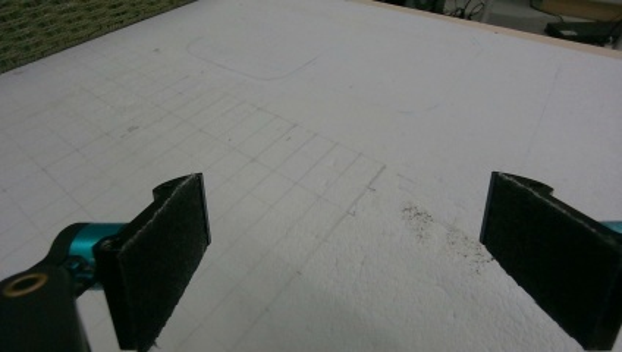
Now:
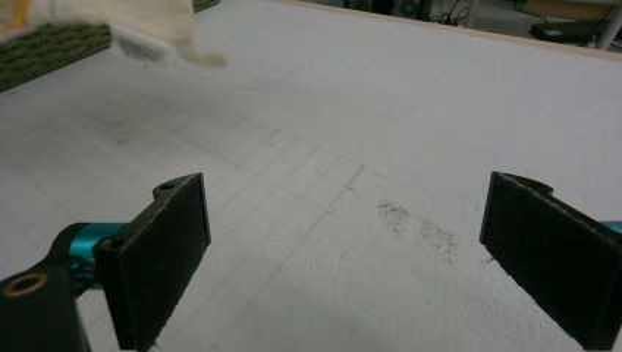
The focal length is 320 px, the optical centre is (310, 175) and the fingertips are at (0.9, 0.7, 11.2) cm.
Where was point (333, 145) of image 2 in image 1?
[354, 142]
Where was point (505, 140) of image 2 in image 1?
[534, 144]
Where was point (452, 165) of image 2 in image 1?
[479, 168]
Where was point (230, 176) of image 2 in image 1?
[245, 170]
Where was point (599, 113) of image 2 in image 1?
out of view
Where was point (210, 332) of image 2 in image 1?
[224, 336]
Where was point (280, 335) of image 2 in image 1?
[299, 343]
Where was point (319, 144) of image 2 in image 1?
[338, 140]
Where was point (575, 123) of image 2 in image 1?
[608, 129]
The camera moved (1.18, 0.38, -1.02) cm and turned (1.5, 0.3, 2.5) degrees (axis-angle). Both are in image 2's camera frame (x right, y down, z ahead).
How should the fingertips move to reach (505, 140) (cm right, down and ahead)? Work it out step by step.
Same point in image 1: (534, 144)
Lens distortion: small
With the camera's turn undone = (534, 144) rotated by (-1.5, -0.3, -2.5) degrees = (530, 143)
Shift in x = 530 - 505 = 25 px
Pixels from centre = 530 - 310 = 220 px
Depth = (focal length * move right - pixels from centre * move ahead) / shift = (320 * 1.18 - 220 * (-1.02)) / 25 = (377.6 - (-224.4)) / 25 = 602 / 25 = 24.1 cm
Right of the camera = (x - centre x) * depth / focal length = (505 - 310) * 24.1 / 320 = 14.7 cm
Down from the camera = (y - centre y) * depth / focal length = (140 - 175) * 24.1 / 320 = -2.6 cm
Offset = (right, down, depth) - fingertips = (14.7, -2.6, 24.1) - (0.9, 0.7, 11.2) = (13.8, -3.3, 12.9) cm
Would the fingertips close on that exact spot? no
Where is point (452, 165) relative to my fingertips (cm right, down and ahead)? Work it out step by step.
Same point in image 1: (479, 168)
Lens distortion: small
With the camera's turn undone = (479, 168) rotated by (-1.5, -0.3, -2.5) degrees = (476, 169)
Shift in x = 476 - 452 = 24 px
Pixels from centre = 476 - 310 = 166 px
Depth = (focal length * move right - pixels from centre * move ahead) / shift = (320 * 1.18 - 166 * (-1.02)) / 24 = (377.6 - (-169.32)) / 24 = 546.92 / 24 = 22.8 cm
Right of the camera = (x - centre x) * depth / focal length = (452 - 310) * 22.8 / 320 = 10.1 cm
Down from the camera = (y - centre y) * depth / focal length = (165 - 175) * 22.8 / 320 = -0.7 cm
Offset = (right, down, depth) - fingertips = (10.1, -0.7, 22.8) - (0.9, 0.7, 11.2) = (9.2, -1.4, 11.6) cm
Would the fingertips close on that exact spot? no
